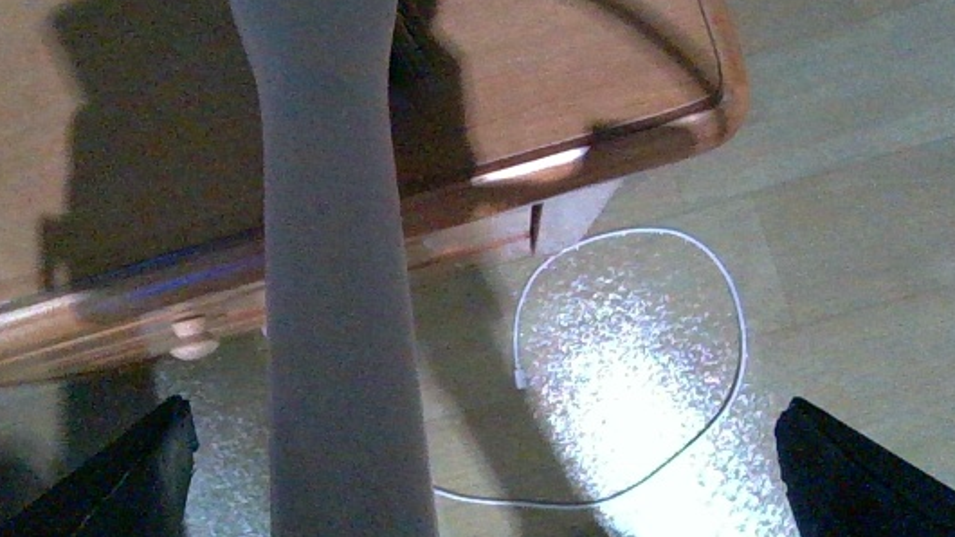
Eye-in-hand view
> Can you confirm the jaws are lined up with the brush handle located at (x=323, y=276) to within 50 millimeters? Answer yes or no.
yes
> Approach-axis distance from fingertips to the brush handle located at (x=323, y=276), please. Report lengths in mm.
17 millimeters
